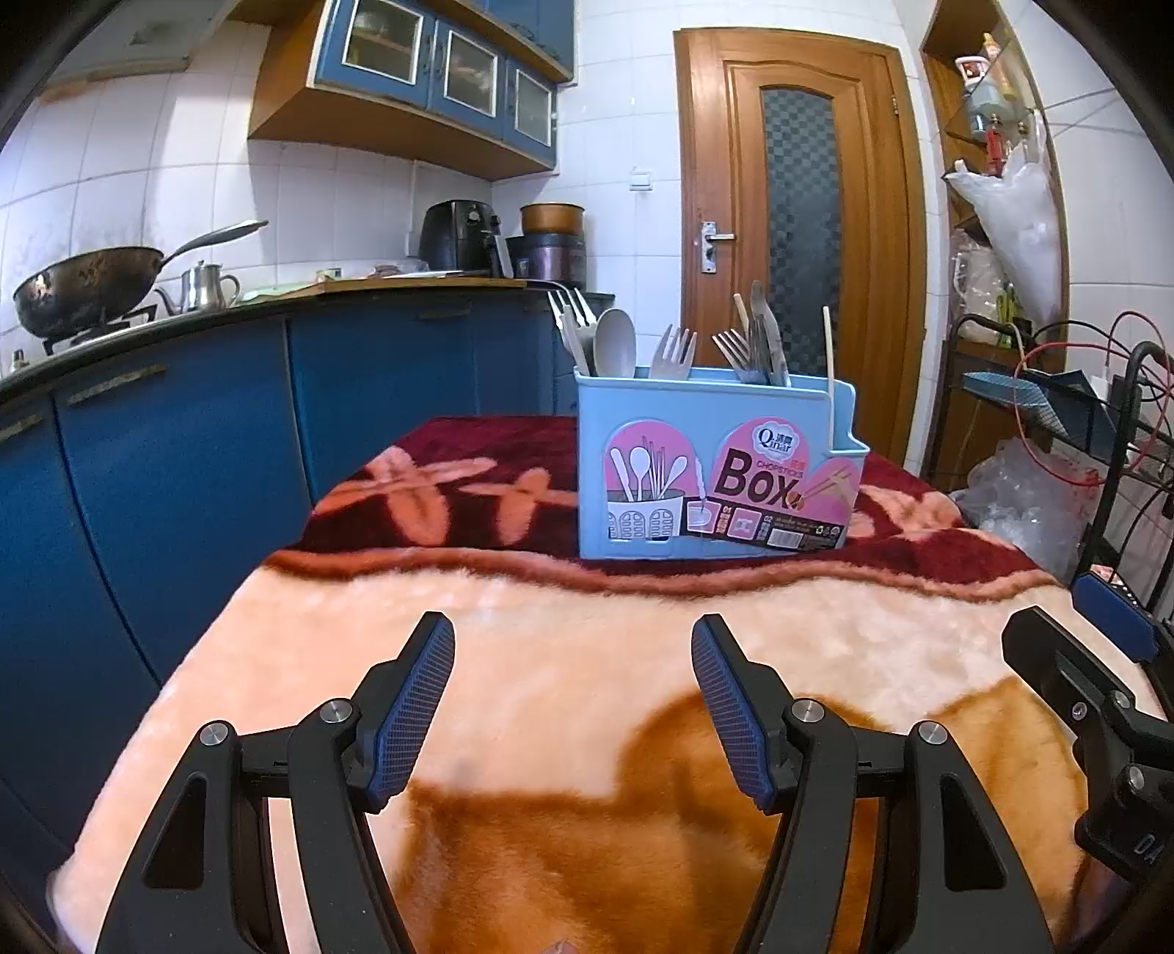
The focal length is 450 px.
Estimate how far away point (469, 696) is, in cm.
16.6
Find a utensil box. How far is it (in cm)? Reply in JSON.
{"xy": [760, 485], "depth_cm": 24.8}
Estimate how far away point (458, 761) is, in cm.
13.8
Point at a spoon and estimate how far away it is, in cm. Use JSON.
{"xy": [642, 461], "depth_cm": 24.3}
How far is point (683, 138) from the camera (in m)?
1.148
